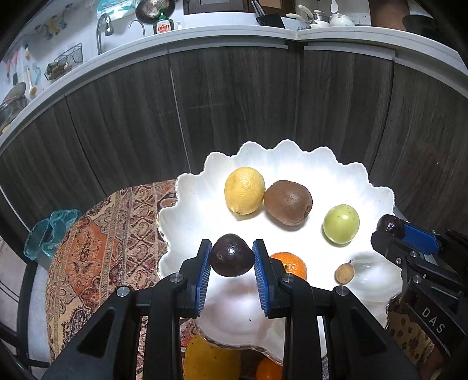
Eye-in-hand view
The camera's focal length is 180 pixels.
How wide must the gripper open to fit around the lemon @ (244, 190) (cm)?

5.0 cm

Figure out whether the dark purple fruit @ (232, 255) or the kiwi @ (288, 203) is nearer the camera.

the dark purple fruit

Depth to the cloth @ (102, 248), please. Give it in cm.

21.4 cm

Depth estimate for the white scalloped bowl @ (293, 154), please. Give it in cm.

26.7 cm

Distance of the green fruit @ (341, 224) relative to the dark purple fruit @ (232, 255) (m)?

0.146 m

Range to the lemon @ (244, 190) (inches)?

8.5 in

